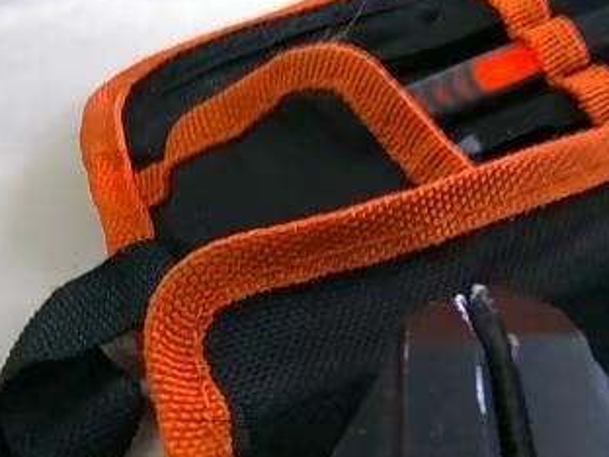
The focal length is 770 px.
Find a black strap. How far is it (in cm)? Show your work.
Pixel: (61, 415)
Edge pixels: (11, 358), (140, 422)
Apparent size = √((140 − 11)² + (422 − 358)²) = 144 px
True size ≈ 2.4 cm
Depth = focal length × true size / apparent size = 770 × 2.4 / 144 = 12.8 cm
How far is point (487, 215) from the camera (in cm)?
13.0
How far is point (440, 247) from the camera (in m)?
0.128
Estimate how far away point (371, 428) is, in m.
0.069
